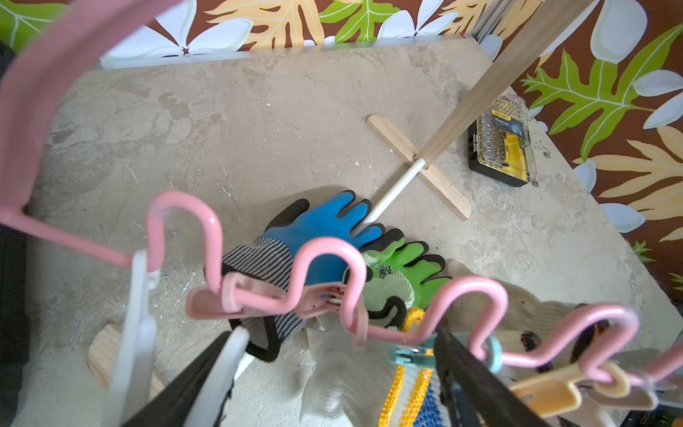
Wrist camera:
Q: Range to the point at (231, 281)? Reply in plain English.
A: The distance between the lens and the point at (231, 281) is 9.6cm.
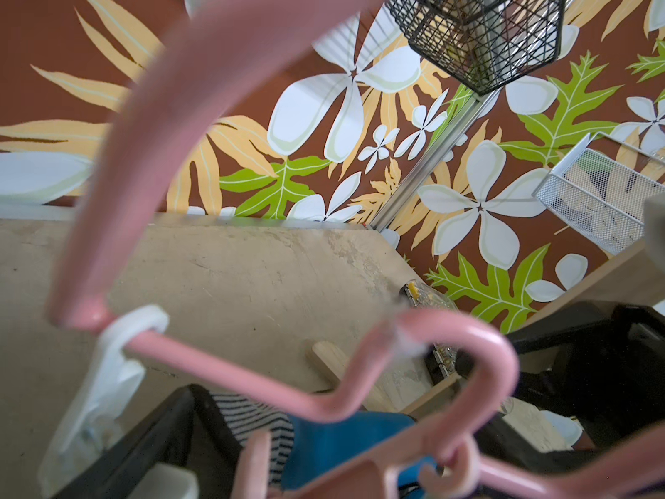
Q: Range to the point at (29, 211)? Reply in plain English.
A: The distance between the lens and the point at (29, 211) is 21.8cm.
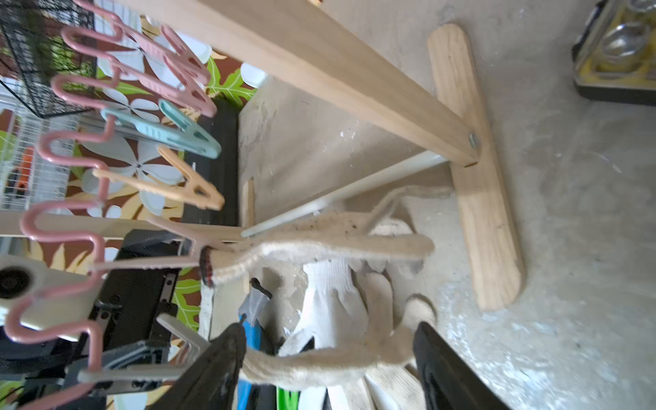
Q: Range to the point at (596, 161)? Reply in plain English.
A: The distance between the lens and the point at (596, 161) is 13.7cm.
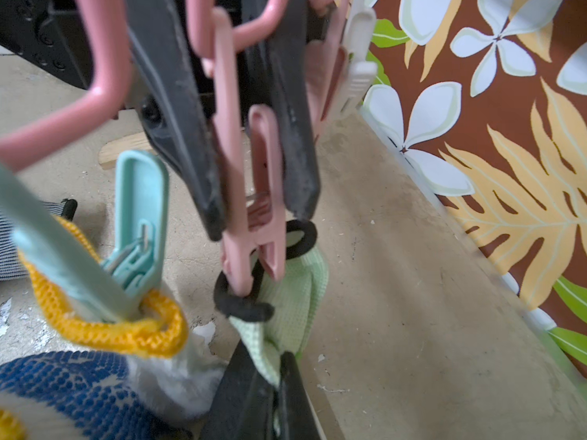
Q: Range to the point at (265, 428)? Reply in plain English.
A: The distance between the lens and the point at (265, 428) is 6.5cm.
